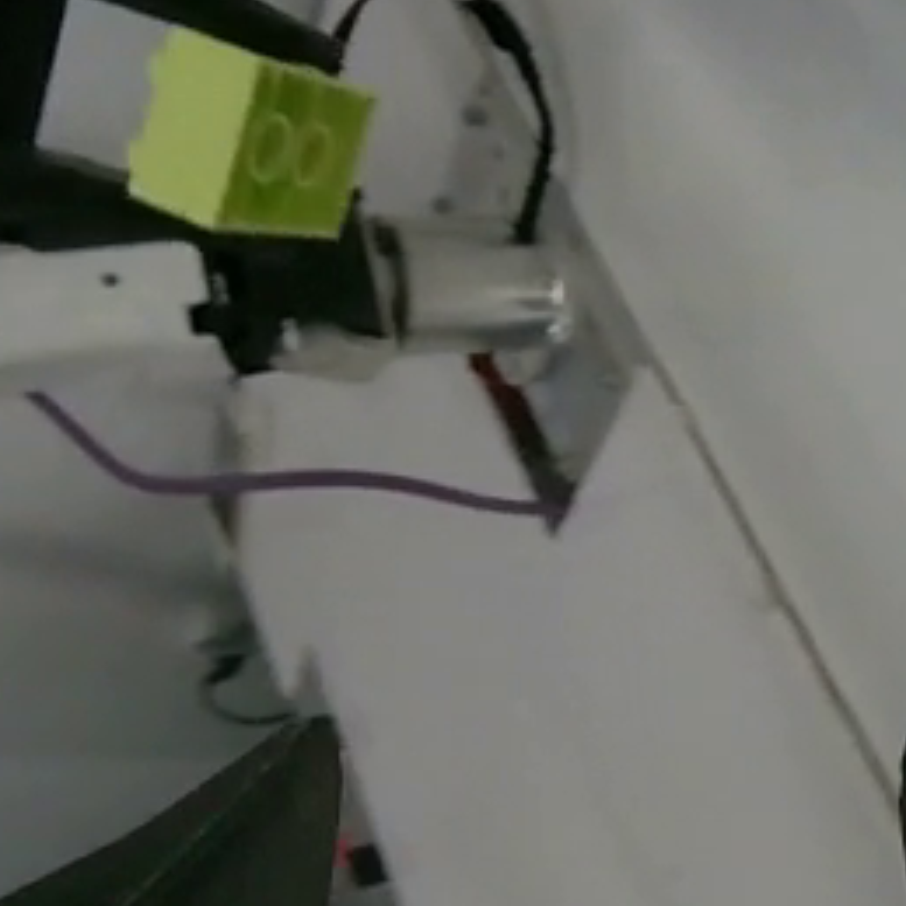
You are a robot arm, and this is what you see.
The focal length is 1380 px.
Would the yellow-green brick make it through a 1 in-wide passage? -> no
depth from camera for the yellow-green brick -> about 9.9 in
